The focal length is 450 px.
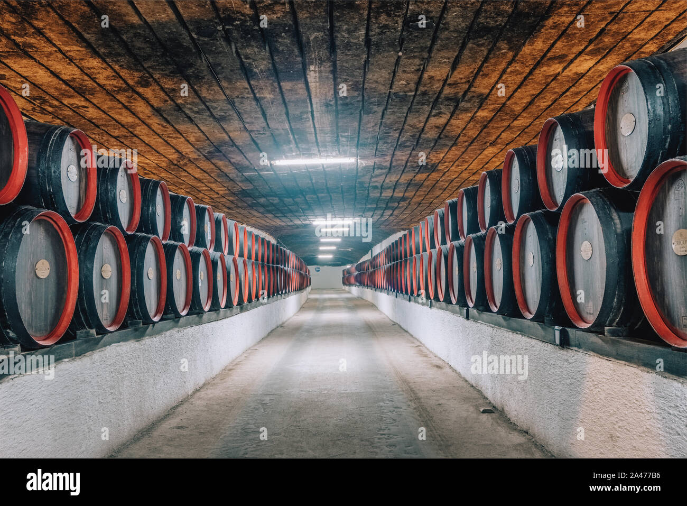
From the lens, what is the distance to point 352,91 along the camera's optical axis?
462 cm

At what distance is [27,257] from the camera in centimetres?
241

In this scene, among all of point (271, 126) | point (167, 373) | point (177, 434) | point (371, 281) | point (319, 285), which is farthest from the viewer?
point (319, 285)

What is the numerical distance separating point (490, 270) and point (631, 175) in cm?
220

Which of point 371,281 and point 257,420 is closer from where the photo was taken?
point 257,420

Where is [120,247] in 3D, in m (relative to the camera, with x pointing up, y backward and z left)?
(0.04, -3.51, 1.73)

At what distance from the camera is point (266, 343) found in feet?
28.2

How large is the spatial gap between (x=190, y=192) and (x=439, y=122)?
5.83 metres

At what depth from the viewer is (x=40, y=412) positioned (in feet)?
8.05

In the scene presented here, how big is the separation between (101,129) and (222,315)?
9.31 feet

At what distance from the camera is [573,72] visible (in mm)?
4258

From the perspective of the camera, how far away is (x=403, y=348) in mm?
7887

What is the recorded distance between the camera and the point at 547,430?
316 cm

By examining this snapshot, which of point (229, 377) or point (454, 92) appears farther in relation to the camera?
point (229, 377)

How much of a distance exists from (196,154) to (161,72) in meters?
2.71

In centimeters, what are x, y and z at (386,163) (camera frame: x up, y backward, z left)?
(148, -746, -71)

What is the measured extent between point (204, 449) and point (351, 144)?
4.47m

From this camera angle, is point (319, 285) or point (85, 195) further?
point (319, 285)

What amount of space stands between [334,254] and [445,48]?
32546 millimetres

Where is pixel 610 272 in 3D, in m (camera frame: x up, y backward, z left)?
(-0.10, -2.35, -1.38)

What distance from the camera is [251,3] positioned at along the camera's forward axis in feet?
10.1
